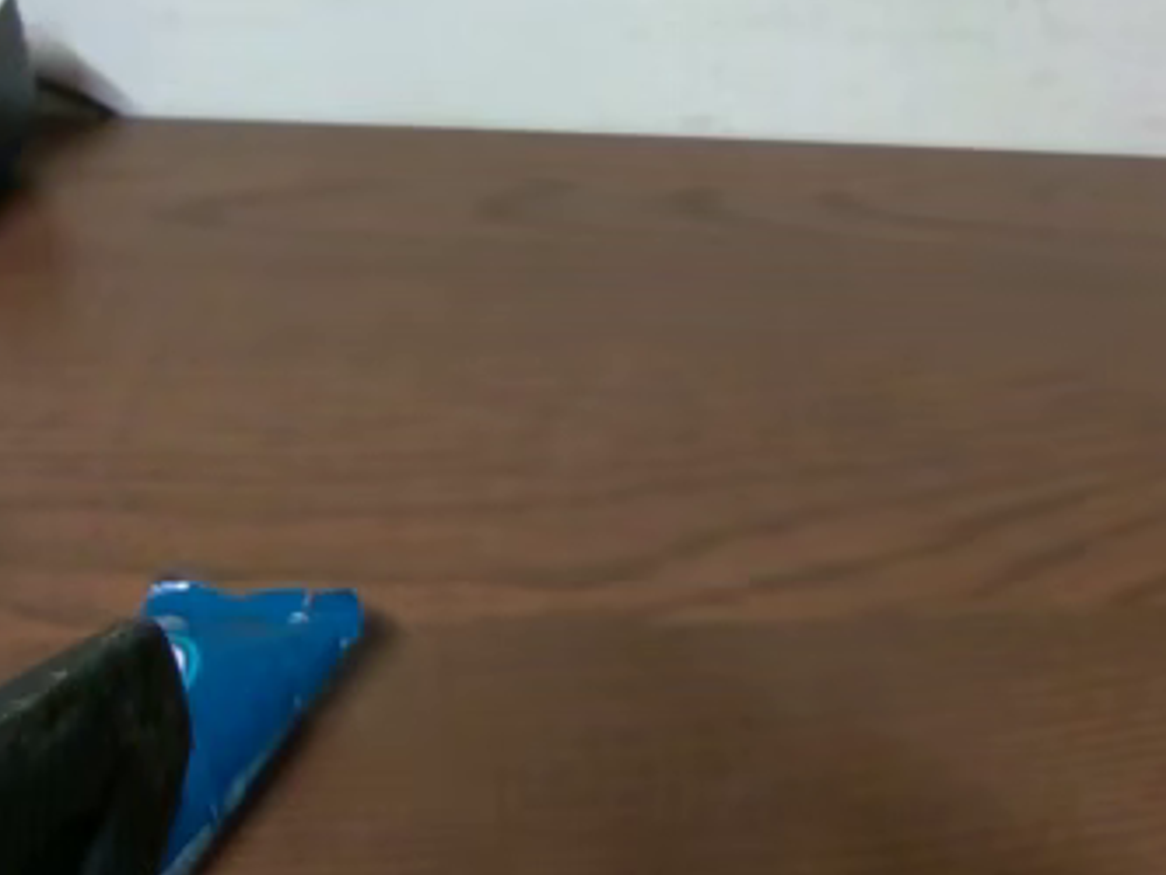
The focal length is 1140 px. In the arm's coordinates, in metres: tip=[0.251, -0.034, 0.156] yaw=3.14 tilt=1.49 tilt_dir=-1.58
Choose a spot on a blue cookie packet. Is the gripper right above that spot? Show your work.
Blue cookie packet: pixel (264, 642)
Spot straight below the gripper: below the picture
Error right in the picture ≈ -0.102 m
Error up in the picture ≈ 0.126 m
Picture right, in the arm's axes = (cos(yaw), sin(yaw)) = (cos(3.14), sin(3.14)) = (-1.000, 0.002)
Picture up, in the arm's axes = (-sin(yaw), cos(yaw)) = (-0.002, -1.000)
Move = error right × picture right + error up × picture up = -0.102 × (-1.000, 0.002) + 0.126 × (-0.002, -1.000) = (0.102, -0.126) m
Target = tip + move = (0.251, -0.034) + (0.102, -0.126) = (0.353, -0.160) m
Distance to move = √(0.102² + (-0.126)²) = 0.162 m
Lined up (within 0.02 m)? 0.162 ≥ 0.02, so no
